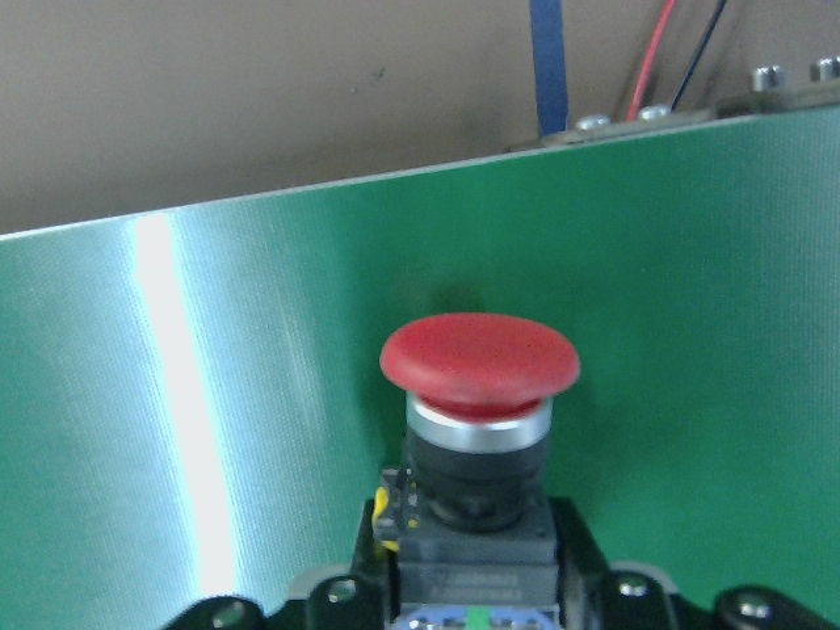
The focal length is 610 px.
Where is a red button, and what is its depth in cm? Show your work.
Pixel: (479, 366)
Edges: (382, 367), (579, 367)
Apparent size = 579 - 382 = 197 px
Physical size ≈ 4.2 cm
Distance = focal length · physical size / apparent size = 610 · 4.2 / 197 = 13.0 cm
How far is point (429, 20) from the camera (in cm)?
19.7
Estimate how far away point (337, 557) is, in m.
0.16
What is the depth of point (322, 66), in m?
0.20
